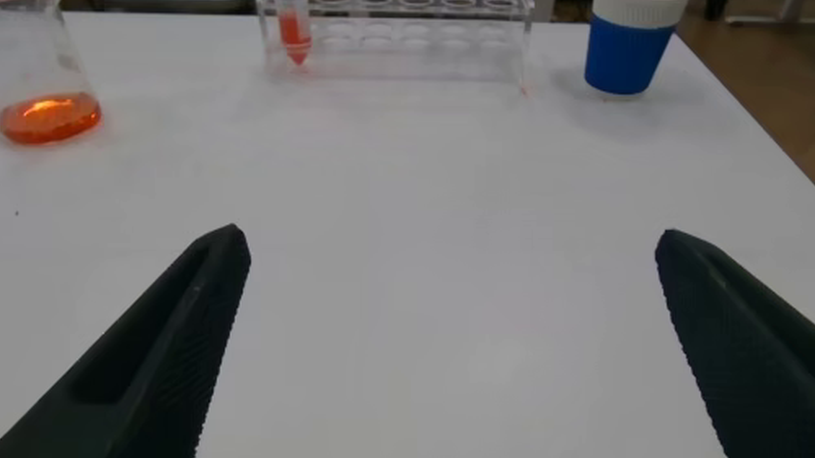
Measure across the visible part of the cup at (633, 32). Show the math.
Physical span ≈ 6.4 cm
Endpoints: (591, 28), (669, 37)
Span in pixels = √((669 - 591)² + (37 - 28)²) = 79 px
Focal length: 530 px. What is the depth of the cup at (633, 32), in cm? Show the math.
Distance from the camera = focal length · physical span / span in pixels = 530 · 6.4 / 79 = 42.9 cm
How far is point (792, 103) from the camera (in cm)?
206.5
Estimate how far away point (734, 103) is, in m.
0.48
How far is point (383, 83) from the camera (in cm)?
50.3
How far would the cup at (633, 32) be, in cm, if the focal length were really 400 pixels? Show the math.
Distance from the camera = focal length · physical span / span in pixels = 400 · 6.4 / 79 = 32.4 cm
